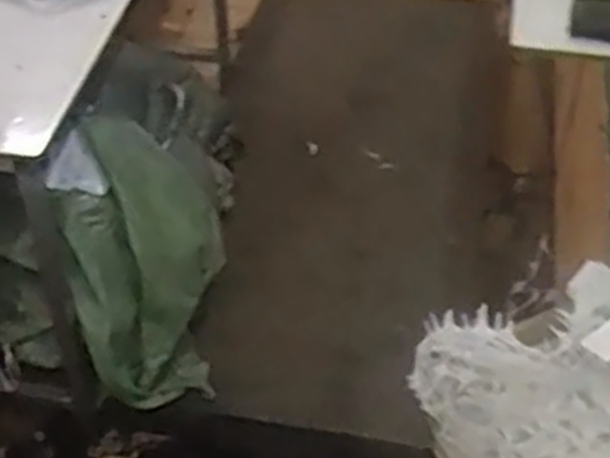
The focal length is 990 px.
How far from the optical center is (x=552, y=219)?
239.5 cm

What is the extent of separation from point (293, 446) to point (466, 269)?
0.677m

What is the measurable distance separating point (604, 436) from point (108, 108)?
4.635 feet

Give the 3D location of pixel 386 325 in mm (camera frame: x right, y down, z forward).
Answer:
(193, 228, 2363)

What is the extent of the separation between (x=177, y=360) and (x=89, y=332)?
0.710 feet

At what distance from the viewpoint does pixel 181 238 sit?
198.4 centimetres

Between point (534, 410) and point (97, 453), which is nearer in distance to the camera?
point (534, 410)

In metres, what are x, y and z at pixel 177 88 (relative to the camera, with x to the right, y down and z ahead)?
(-0.265, -0.293, 2.051)

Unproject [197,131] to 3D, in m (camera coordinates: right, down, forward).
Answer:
(-0.236, -0.215, 2.170)

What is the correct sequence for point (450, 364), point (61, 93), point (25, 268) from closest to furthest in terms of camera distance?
1. point (450, 364)
2. point (61, 93)
3. point (25, 268)

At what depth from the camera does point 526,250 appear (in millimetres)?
2386

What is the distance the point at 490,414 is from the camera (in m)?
1.139

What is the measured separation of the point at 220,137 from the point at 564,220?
32.68 inches

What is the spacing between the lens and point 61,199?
1867 millimetres

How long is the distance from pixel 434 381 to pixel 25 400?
1090mm

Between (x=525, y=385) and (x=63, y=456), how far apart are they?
3.934 ft

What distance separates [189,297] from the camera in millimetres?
1941

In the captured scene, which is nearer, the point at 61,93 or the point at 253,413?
the point at 61,93

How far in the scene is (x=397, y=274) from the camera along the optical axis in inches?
93.74

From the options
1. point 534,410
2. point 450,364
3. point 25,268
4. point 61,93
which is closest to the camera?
point 534,410

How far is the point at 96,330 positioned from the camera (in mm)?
1860

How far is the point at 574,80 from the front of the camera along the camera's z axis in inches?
84.34

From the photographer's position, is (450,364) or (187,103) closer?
(450,364)
